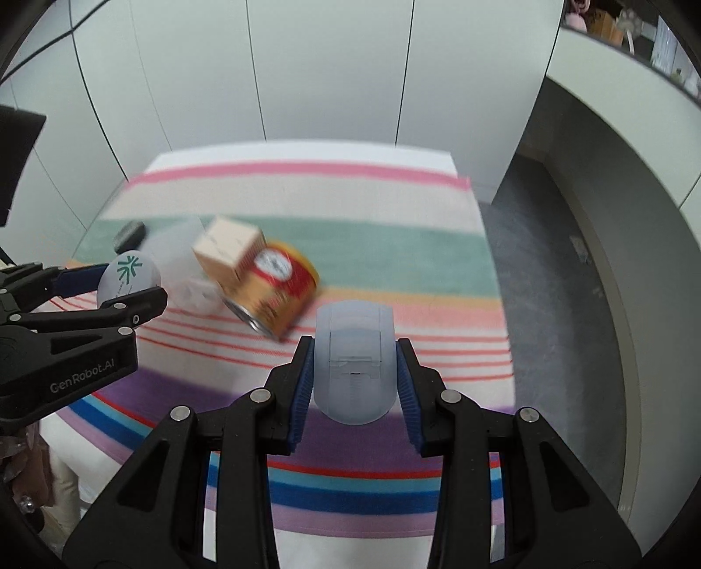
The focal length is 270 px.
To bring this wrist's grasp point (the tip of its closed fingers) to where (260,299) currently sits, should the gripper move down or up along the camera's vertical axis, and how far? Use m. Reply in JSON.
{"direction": "up", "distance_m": 0.020}

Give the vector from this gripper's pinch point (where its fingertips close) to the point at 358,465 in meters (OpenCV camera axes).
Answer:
(0.004, 0.105, 0.037)

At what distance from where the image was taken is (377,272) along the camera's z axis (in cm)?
25.8

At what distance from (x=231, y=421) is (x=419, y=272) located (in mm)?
226

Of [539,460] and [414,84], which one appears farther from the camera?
[414,84]

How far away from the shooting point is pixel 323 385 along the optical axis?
115mm

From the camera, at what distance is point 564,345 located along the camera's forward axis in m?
0.664

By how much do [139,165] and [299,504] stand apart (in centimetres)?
145.4

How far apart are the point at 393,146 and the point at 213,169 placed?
280 millimetres

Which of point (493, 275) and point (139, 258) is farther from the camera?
point (493, 275)

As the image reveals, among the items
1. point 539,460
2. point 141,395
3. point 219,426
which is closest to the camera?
point 539,460

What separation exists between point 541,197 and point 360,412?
1404mm

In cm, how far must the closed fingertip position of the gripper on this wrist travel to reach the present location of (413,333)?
11.1

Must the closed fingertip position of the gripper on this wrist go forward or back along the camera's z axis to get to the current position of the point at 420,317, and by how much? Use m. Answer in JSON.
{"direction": "forward", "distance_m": 0.104}

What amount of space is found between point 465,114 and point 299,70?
1.764 ft

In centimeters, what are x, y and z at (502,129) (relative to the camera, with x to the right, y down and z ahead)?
(50.7, -49.3, 70.5)

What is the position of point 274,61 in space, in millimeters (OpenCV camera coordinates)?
(-233, -652, 601)

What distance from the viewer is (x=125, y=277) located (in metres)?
0.130

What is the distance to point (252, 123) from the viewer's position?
79.7 centimetres

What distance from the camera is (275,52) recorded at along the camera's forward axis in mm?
574

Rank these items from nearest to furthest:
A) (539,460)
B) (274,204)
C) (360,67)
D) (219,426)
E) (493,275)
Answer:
(539,460)
(219,426)
(493,275)
(274,204)
(360,67)

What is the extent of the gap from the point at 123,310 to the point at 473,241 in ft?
1.034

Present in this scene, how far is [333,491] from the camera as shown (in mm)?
154

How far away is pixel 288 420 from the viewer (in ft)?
0.225

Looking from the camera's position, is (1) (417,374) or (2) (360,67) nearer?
(1) (417,374)

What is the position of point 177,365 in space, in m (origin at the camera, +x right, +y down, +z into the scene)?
(-0.158, 0.081, 0.199)

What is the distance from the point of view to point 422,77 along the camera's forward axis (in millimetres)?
617
